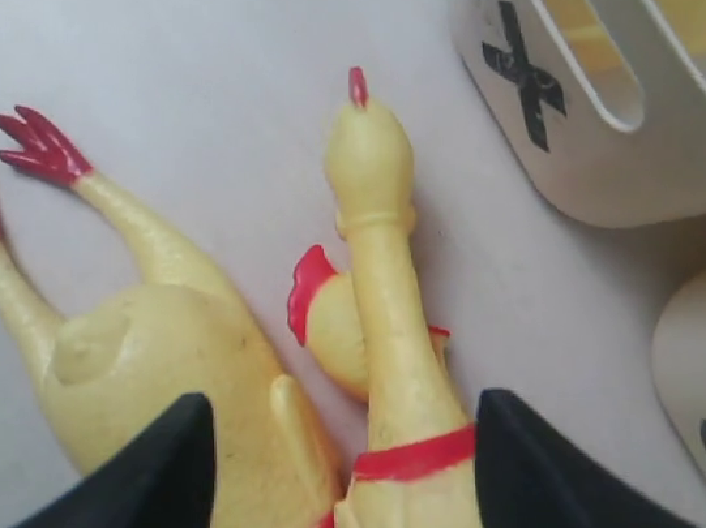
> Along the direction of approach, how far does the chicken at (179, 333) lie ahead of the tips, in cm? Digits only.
10.3
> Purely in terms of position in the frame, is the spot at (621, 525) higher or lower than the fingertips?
lower
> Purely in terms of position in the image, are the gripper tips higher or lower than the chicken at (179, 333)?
lower
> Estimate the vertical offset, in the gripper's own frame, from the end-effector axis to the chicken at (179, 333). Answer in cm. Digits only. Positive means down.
2.9
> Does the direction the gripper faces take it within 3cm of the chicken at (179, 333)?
no
